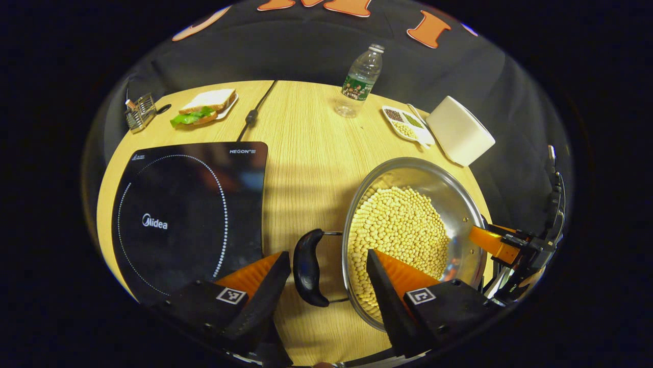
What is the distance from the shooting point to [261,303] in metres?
0.07

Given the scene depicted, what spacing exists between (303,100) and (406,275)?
0.38 metres

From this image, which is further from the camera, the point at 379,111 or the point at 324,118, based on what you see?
the point at 379,111

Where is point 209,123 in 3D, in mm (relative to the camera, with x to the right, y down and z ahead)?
(-220, -133, 228)

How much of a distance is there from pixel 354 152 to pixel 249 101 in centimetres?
25.2

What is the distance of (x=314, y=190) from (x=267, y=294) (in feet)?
0.49

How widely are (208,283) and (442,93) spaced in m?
0.88

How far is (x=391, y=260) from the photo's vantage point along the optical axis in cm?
11.7

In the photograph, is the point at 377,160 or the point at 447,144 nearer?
the point at 377,160

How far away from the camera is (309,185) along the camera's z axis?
20.7 centimetres

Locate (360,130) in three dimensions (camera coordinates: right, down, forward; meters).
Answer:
(0.069, -0.129, 0.309)

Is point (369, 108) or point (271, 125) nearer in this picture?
point (271, 125)

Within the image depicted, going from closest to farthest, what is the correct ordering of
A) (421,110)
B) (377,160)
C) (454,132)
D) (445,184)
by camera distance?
(445,184)
(377,160)
(454,132)
(421,110)

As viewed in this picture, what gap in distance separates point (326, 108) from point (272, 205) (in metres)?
0.27

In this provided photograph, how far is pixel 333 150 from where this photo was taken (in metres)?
0.25

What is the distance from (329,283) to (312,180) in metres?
0.15

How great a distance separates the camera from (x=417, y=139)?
1.120ft

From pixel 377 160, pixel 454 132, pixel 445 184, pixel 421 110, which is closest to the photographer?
pixel 445 184

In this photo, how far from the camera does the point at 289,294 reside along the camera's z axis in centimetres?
13.5

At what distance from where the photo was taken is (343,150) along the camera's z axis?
261mm

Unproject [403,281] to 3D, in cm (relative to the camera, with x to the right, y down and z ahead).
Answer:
(5.2, 7.4, 8.5)

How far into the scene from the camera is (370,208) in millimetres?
200

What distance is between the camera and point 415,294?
0.06m
